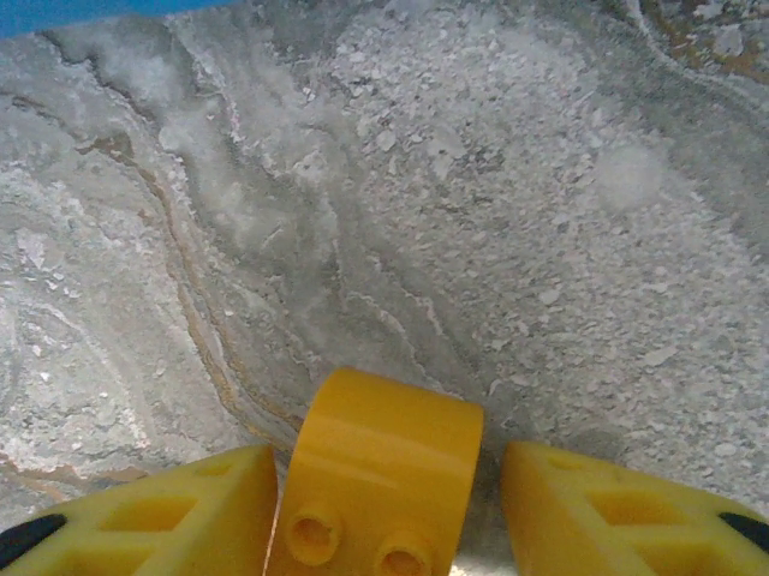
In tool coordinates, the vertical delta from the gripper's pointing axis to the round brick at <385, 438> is 17mm up.
